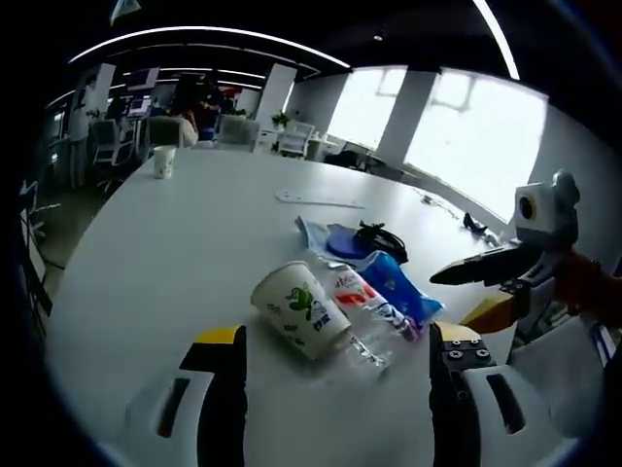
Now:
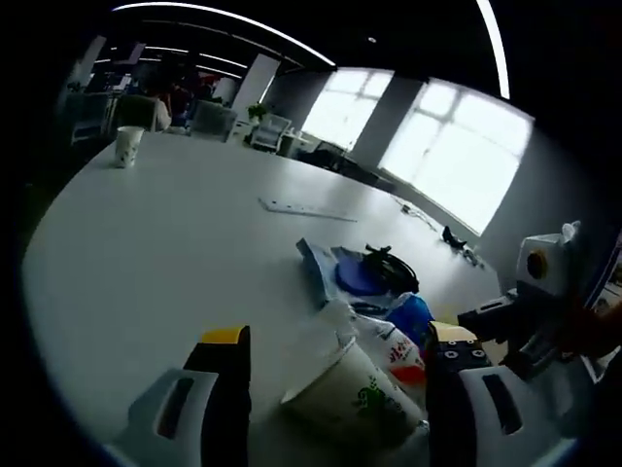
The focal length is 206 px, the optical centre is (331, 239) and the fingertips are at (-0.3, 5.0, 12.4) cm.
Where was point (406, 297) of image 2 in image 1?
[377, 254]
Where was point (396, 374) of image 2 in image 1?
[339, 298]
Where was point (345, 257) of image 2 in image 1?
[338, 231]
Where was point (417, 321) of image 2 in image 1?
[388, 277]
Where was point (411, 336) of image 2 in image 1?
[381, 290]
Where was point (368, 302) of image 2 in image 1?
[350, 262]
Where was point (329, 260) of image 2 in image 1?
[324, 233]
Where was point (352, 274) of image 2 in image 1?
[340, 242]
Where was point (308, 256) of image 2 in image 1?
[302, 229]
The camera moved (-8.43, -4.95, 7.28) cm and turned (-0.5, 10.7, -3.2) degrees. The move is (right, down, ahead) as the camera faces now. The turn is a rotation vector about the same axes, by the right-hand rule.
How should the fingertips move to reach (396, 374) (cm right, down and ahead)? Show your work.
Match in image 1: (339, 298)
Lens distortion: too large to triangulate
Estimated depth ≈ 13.1 cm
Right of the camera ≈ 5.1 cm
Down from the camera ≈ 10.6 cm
Offset = (right, down, depth) - fingertips = (5.1, 10.6, 13.1) - (-0.3, 5.0, 12.4) = (5.4, 5.6, 0.7) cm
Would closing now pinch that exact spot? no
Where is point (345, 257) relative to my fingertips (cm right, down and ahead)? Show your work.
Match in image 1: (338, 231)
Lens distortion: small
With the camera's turn undone = (338, 231) rotated by (0.5, -10.7, 3.2) degrees = (300, 228)
Shift in x = 300 - 345 = -45 px
Pixels from centre = 300 - 331 = -31 px
Depth = (focal length · move right - pixels from centre · move ahead) / shift = (206 · (-8.43) - (-31) · 7.28) / (-45) = (-1736.58 - (-225.68)) / (-45) = -1510.9 / (-45) = 33.6 cm
Right of the camera = (x - centre x) · depth / focal length = (345 - 331) · 33.6 / 206 = 2.3 cm
Down from the camera = (y - centre y) · depth / focal length = (257 - 239) · 33.6 / 206 = 2.9 cm
Offset = (right, down, depth) - fingertips = (2.3, 2.9, 33.6) - (-0.3, 5.0, 12.4) = (2.6, -2.1, 21.2) cm
Would closing now pinch that exact spot? no
